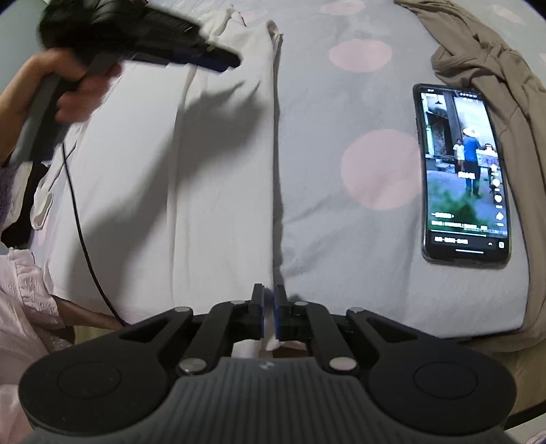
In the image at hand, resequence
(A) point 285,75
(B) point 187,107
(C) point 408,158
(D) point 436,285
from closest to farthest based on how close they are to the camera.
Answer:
1. (D) point 436,285
2. (C) point 408,158
3. (A) point 285,75
4. (B) point 187,107

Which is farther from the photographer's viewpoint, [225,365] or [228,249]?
[228,249]

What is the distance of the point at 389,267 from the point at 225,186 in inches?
6.49

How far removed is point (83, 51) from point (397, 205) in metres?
0.291

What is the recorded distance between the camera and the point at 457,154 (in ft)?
0.550

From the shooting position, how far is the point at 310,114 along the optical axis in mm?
239

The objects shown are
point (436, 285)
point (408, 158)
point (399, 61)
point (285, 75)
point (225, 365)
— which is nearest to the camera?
point (225, 365)

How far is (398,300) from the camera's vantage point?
16.9cm

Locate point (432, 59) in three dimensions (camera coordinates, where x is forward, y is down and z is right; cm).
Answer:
(20.0, -19.4, 18.7)

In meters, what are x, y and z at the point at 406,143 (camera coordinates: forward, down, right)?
(0.195, -0.076, 0.121)

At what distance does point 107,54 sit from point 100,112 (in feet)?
1.446

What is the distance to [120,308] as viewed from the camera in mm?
255

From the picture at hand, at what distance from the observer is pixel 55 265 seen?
350mm

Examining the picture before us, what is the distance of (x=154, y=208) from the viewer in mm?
274

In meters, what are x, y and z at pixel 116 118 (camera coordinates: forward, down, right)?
(0.411, -0.220, -0.304)

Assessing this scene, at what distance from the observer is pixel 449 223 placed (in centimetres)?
16.1

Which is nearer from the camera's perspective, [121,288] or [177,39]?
[177,39]

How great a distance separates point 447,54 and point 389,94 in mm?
110

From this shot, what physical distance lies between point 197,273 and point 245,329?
149mm

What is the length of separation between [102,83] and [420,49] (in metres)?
0.352

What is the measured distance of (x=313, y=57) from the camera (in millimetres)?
268

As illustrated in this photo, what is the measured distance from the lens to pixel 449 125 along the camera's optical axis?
17.5 cm

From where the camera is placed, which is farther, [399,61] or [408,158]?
[399,61]
